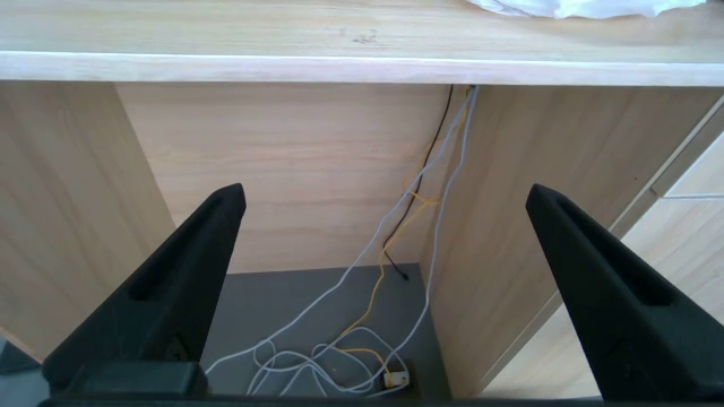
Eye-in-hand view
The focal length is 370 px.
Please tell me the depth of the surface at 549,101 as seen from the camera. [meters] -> Estimated at 0.568 m.
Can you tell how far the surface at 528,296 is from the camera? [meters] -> About 0.655 m.
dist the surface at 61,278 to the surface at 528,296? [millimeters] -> About 757 mm.
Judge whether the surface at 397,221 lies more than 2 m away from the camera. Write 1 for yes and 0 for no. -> 0
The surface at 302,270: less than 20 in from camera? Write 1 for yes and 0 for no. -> 0
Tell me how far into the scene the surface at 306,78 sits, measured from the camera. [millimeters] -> Maybe 271 mm.
